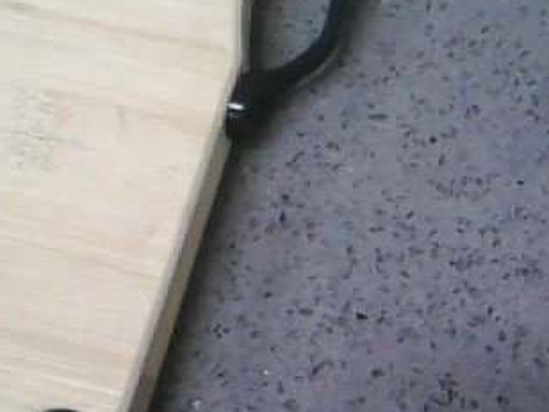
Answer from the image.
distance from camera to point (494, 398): 0.203 meters
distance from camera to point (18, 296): 0.205 meters
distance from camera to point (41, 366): 0.199 meters
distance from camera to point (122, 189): 0.212 meters
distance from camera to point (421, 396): 0.205 meters
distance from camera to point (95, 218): 0.210 meters
